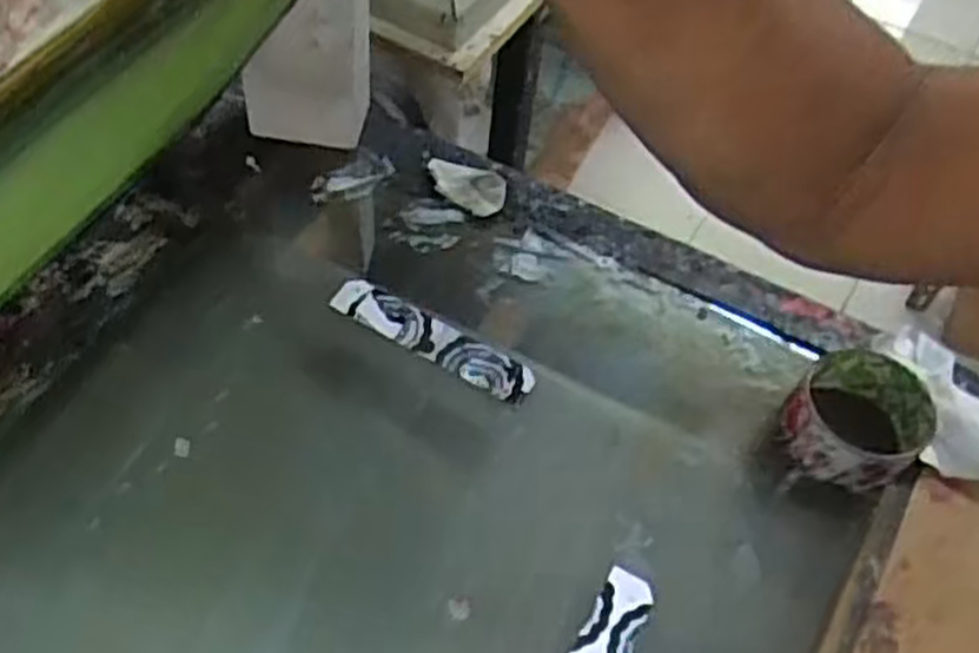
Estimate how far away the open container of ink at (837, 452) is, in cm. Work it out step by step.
Endpoints: (778, 420), (937, 420)
Physical span ≈ 10.5 cm
Apparent span = 937 − 778 = 159 px
Focal length ≈ 910 px
Distance = focal length × physical span ÷ apparent span = 910 × 10.5 ÷ 159 = 60.1 cm
